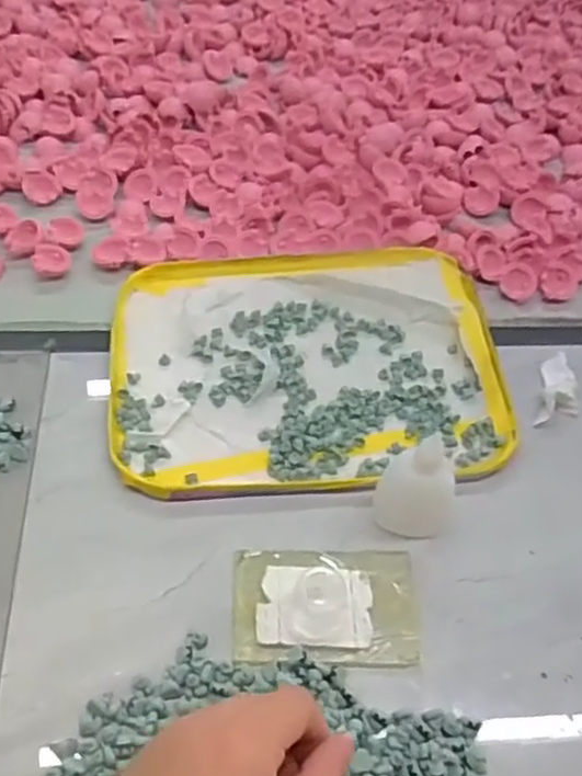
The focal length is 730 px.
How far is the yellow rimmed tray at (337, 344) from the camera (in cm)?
53.2
